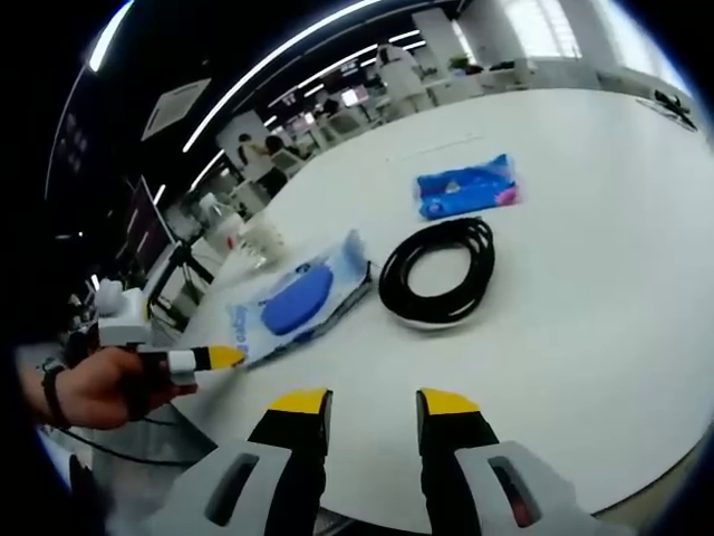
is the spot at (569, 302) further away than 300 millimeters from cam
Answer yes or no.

no

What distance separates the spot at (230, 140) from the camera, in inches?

146.1 inches

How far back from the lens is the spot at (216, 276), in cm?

57.3 centimeters

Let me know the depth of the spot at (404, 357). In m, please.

0.172 meters

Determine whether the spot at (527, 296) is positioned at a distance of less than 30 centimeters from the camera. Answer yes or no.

yes

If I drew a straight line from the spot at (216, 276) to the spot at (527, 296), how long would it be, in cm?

69.3 centimeters

